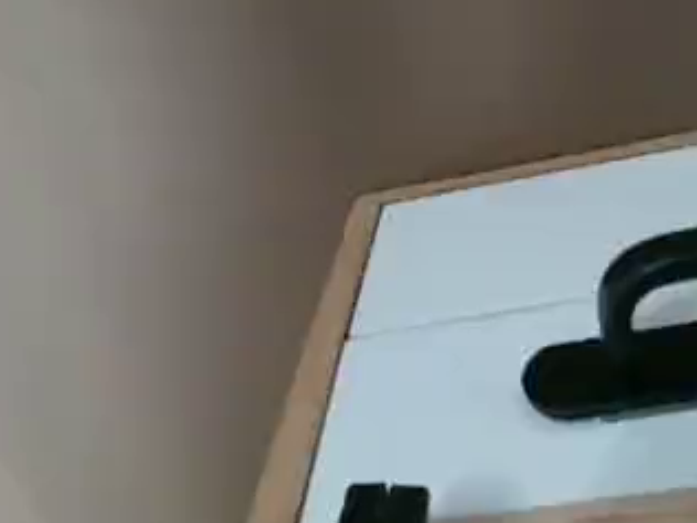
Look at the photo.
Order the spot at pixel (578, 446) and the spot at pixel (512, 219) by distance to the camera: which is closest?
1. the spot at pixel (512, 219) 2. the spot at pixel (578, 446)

2

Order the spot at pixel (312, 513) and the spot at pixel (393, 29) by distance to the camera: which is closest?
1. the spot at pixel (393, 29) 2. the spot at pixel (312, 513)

2

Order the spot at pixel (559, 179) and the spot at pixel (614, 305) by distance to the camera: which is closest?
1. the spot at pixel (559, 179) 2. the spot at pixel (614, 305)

2

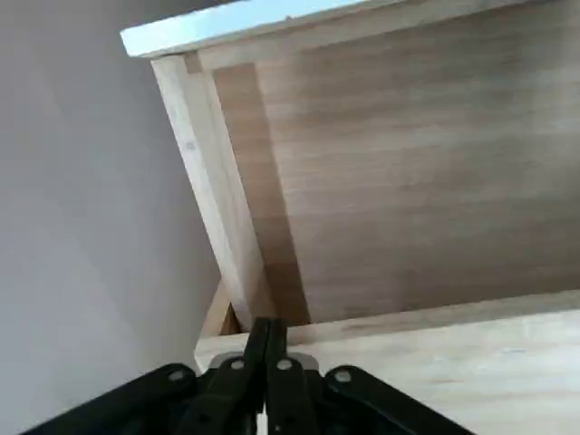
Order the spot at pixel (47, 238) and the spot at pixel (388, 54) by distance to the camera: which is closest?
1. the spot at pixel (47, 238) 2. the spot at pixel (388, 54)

2

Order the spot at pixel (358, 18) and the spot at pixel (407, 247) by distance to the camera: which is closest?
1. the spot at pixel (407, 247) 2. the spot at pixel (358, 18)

2

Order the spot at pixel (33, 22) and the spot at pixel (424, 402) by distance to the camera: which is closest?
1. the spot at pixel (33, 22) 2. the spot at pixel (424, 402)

2

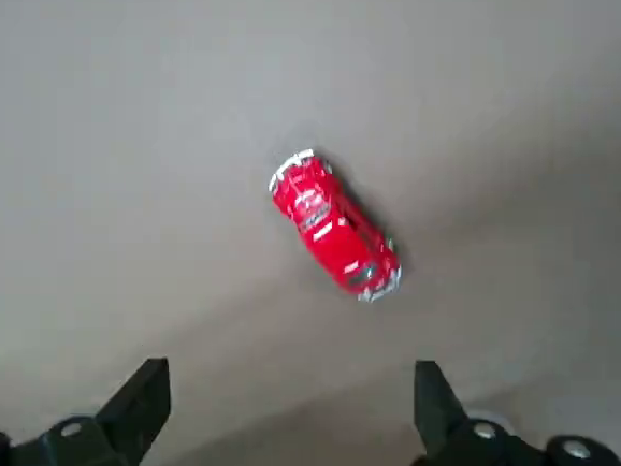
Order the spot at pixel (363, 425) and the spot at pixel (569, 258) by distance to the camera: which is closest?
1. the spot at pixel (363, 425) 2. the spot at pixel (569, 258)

2

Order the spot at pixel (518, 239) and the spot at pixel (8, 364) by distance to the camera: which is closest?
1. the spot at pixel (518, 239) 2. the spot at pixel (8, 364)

1

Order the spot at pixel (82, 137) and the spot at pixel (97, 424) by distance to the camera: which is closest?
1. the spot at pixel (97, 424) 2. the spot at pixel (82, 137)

1

